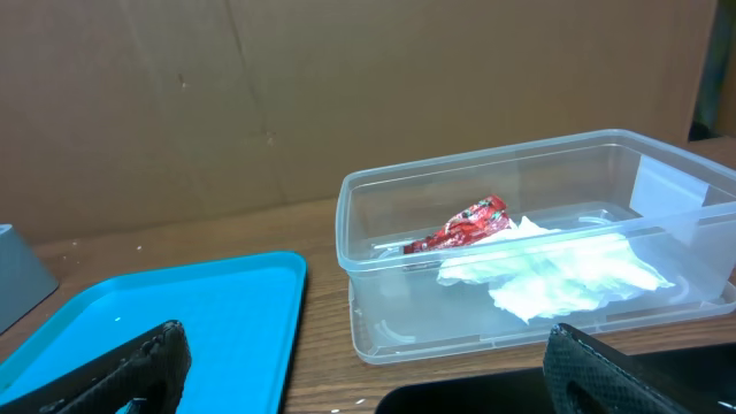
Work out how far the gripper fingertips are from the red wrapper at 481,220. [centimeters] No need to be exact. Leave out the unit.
34
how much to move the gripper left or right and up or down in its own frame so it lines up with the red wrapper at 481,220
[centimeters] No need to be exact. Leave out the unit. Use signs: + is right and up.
[13, -12]
